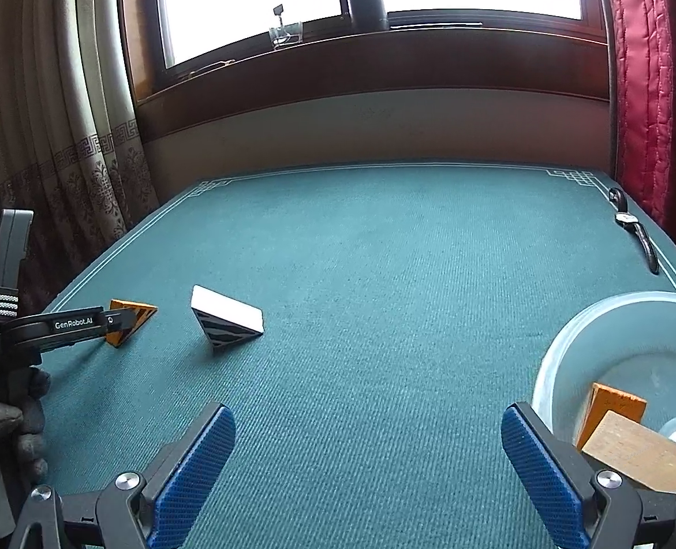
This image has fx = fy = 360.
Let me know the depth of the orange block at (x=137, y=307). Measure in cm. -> About 30 centimetres.
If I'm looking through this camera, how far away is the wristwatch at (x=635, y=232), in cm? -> The depth is 29 centimetres.
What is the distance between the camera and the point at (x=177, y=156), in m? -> 0.77 metres, roughly.
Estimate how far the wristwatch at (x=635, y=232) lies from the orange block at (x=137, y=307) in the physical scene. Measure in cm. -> ~52 centimetres
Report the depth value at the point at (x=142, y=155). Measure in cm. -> Approximately 78 centimetres.
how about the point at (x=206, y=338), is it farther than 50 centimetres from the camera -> No
